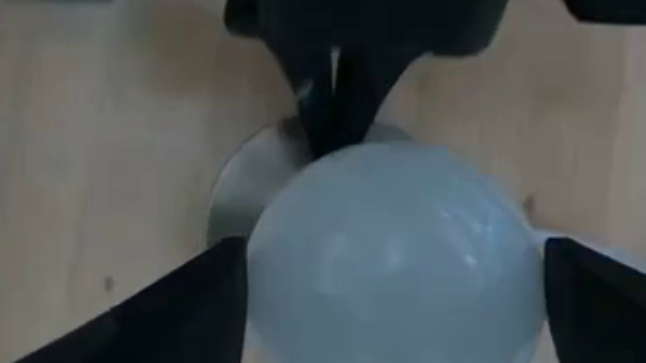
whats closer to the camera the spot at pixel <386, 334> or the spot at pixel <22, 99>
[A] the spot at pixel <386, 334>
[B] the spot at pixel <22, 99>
A
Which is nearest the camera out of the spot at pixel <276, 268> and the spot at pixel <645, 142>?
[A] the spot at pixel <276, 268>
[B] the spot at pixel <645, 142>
A
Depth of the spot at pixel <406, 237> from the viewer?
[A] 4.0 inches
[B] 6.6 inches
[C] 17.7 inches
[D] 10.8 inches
A
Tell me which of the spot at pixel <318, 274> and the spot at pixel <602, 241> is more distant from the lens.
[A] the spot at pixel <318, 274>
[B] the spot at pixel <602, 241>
B
